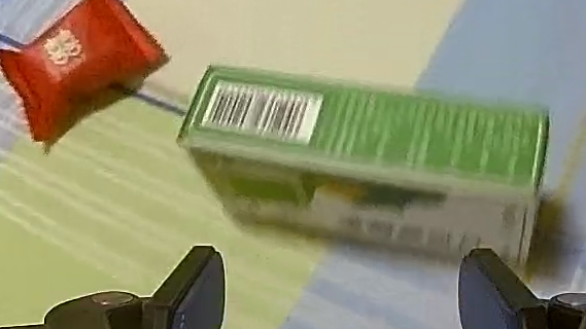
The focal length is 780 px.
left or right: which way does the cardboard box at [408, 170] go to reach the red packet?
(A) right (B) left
(B)

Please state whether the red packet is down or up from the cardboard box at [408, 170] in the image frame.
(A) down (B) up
(B)

